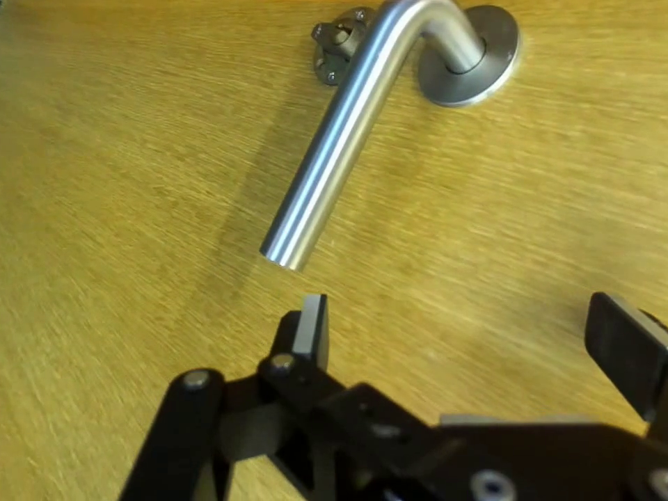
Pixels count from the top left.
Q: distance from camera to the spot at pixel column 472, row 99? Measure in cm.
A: From the viewpoint of this photo, the spot at pixel column 472, row 99 is 21.0 cm away.
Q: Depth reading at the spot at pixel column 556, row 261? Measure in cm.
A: In this image, the depth of the spot at pixel column 556, row 261 is roughly 17.2 cm.
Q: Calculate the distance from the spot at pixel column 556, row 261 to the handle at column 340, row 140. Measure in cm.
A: From the spot at pixel column 556, row 261 to the handle at column 340, row 140 it is 9.2 cm.
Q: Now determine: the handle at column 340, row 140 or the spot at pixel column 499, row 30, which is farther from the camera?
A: Depth comparison of the handle at column 340, row 140 and the spot at pixel column 499, row 30: the farther is the spot at pixel column 499, row 30.
